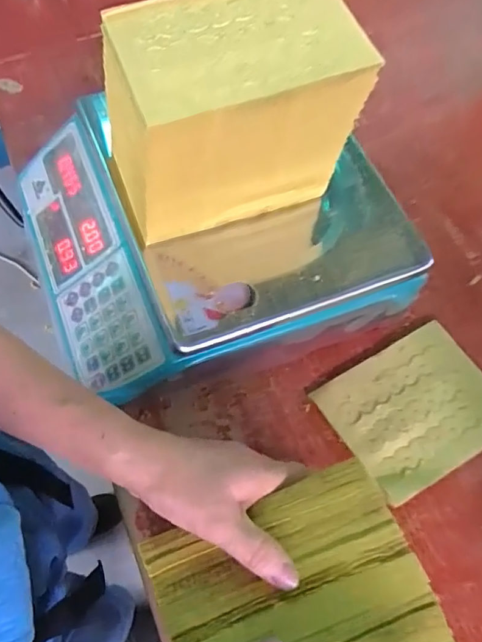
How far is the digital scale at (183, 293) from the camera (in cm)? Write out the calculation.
Edges: (39, 280), (375, 168)
True size: about 34.6 cm
Size in the image = sqrt((375 - 39)^2 + (280 - 168)^2) = 354 px
Focal length: about 480 px
Depth = focal length * true size / size in the image = 480 * 34.6 / 354 = 46.9 cm
